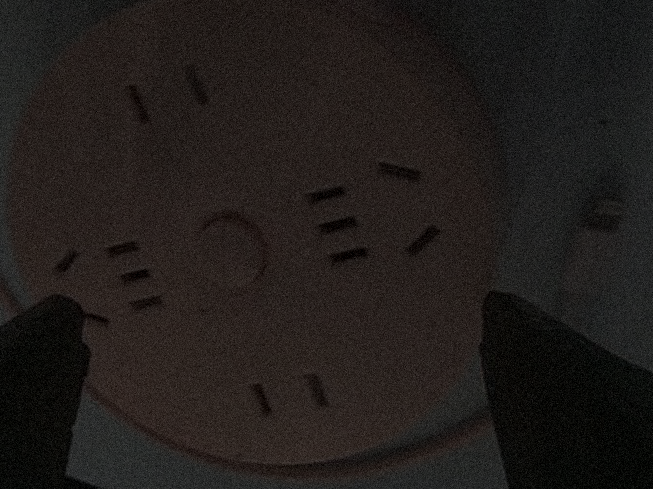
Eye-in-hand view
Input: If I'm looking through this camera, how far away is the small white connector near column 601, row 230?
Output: 6.8 inches
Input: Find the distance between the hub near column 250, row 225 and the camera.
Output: 6.3 inches
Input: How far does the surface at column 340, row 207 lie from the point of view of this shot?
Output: 6.1 inches
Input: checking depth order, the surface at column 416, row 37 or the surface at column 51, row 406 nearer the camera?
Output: The surface at column 51, row 406
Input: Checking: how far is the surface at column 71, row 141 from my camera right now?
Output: 6.4 inches
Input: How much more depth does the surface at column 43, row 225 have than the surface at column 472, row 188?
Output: 1.0 inches
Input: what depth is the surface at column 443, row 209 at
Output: 5.9 inches
